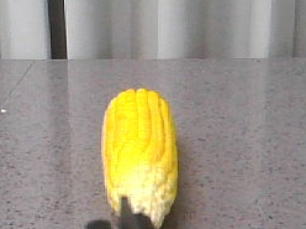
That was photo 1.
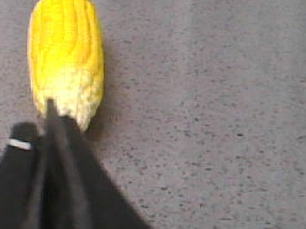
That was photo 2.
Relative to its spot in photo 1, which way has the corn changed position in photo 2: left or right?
left
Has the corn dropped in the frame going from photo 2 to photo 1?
yes
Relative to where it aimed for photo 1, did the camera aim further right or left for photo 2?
right
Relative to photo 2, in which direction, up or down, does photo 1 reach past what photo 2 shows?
up
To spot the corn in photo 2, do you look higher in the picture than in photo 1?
yes
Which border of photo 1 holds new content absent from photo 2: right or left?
left
